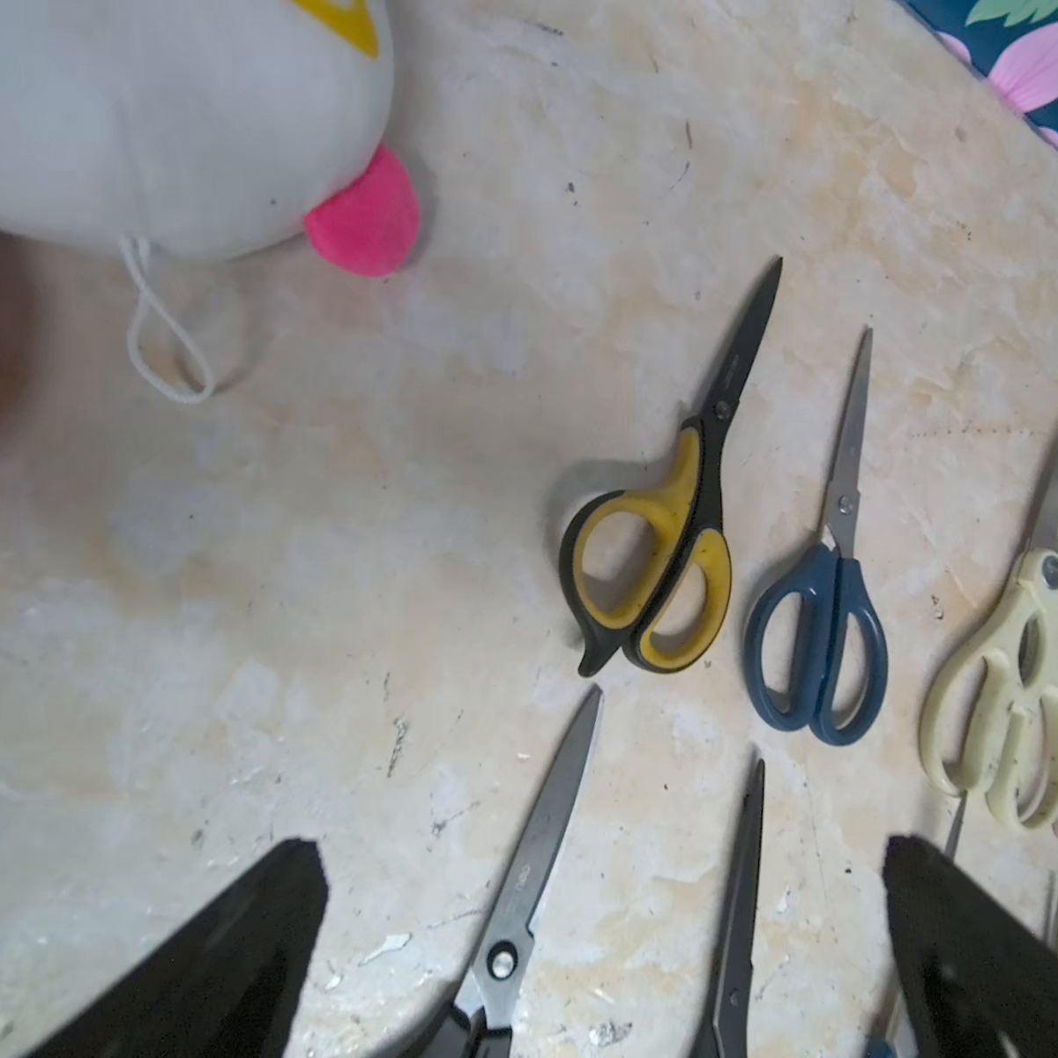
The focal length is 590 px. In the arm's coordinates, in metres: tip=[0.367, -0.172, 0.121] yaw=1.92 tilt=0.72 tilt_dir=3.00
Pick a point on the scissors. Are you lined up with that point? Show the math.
Scissors: pixel (826, 578)
Where the gripper would land, going straight down: (490, 746)
Offset right in the picture ≈ 0.129 m
Offset up in the picture ≈ 0.054 m
Picture right, in the arm's axes = (cos(yaw), sin(yaw)) = (cos(1.92), sin(1.92)) = (-0.342, 0.940)
Picture up, in the arm's axes = (-sin(yaw), cos(yaw)) = (-0.940, -0.342)
Move = offset right · picture right + offset up · picture up = 0.129 · (-0.342, 0.940) + 0.054 · (-0.940, -0.342) = (-0.095, 0.103) m
Goal = tip + move = (0.367, -0.172) + (-0.095, 0.103) = (0.272, -0.069) m
Length of the move = √((-0.095)² + 0.103²) = 0.140 m
Lined up (within 0.02 m)? 0.140 ≥ 0.02, so no
